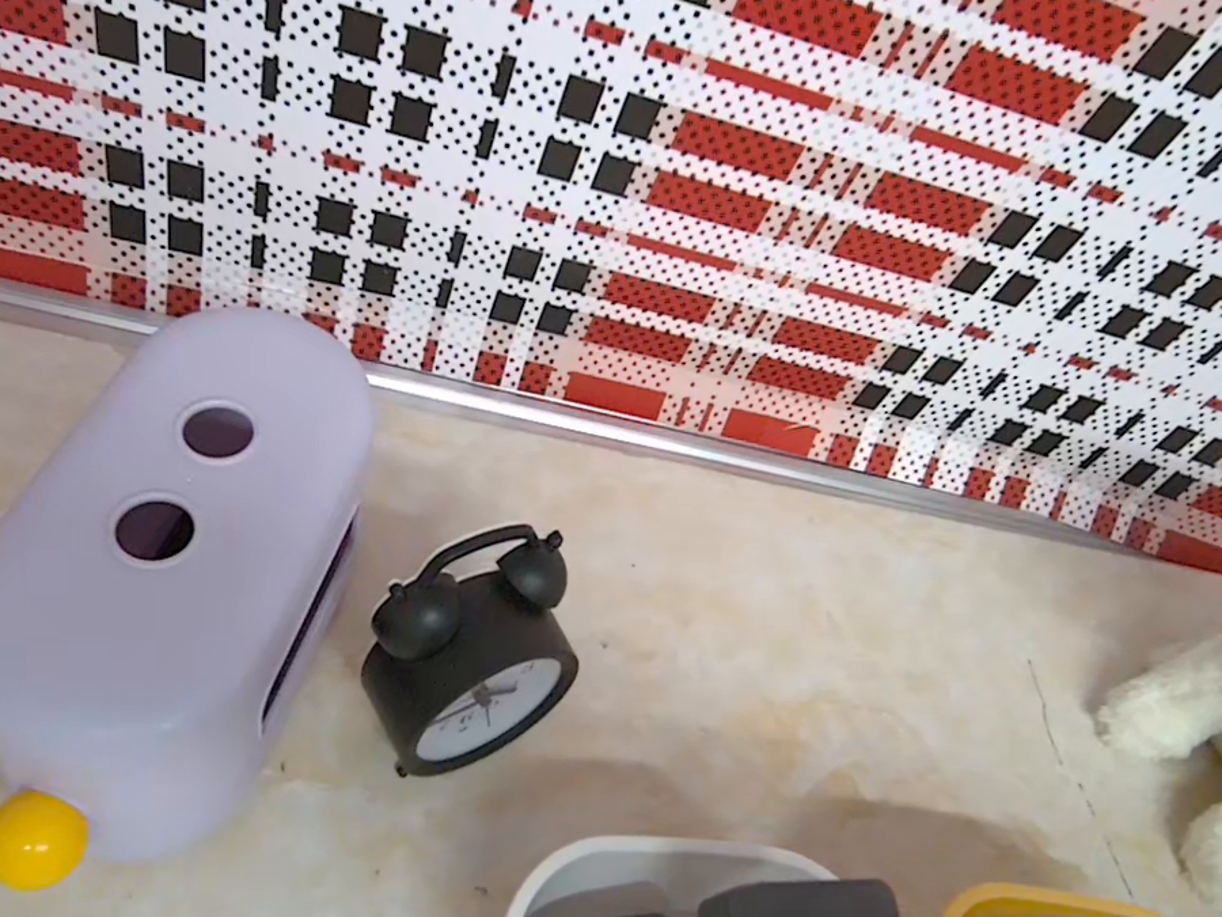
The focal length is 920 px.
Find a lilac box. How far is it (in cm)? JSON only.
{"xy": [160, 602], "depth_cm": 30.2}
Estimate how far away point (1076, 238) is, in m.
0.520
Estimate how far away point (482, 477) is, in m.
0.522
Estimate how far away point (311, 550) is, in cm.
33.5
